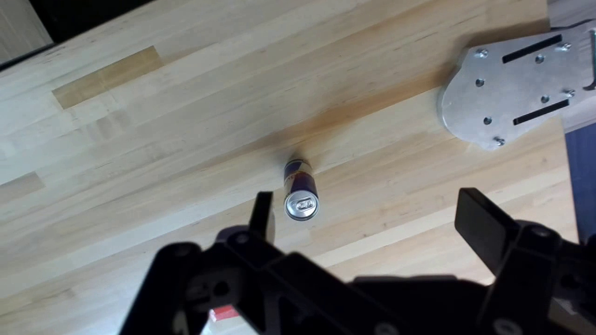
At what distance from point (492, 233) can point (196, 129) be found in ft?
1.706

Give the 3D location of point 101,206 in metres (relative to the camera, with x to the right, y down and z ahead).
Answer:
(-0.363, 0.069, 0.621)

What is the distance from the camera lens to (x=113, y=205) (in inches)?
24.49

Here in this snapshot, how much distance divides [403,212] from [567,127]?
1.060 feet

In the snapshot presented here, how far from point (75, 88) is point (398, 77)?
0.519m

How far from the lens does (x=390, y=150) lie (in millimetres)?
607

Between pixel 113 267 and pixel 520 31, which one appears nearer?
pixel 520 31

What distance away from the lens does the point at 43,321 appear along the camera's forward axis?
0.712 m

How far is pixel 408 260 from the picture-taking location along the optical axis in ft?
2.281

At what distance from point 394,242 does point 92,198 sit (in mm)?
570

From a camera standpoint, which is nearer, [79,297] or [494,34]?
[494,34]

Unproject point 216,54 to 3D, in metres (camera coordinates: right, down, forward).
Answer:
(-0.132, -0.179, 0.535)

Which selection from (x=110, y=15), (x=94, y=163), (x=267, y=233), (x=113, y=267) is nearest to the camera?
(x=267, y=233)

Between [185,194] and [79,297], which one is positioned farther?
[79,297]

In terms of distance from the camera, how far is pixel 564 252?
0.375 feet

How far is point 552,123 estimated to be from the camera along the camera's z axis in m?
0.600

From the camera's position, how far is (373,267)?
0.698m

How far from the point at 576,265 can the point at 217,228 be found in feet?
1.957

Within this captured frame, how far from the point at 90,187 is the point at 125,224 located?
0.090 meters

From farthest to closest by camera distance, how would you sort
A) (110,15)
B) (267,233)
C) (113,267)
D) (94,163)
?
(113,267), (94,163), (110,15), (267,233)

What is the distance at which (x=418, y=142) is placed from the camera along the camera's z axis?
60.4 cm

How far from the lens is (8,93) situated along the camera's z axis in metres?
0.541

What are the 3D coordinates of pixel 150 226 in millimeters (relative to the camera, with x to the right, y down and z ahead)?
(-283, 109, 641)
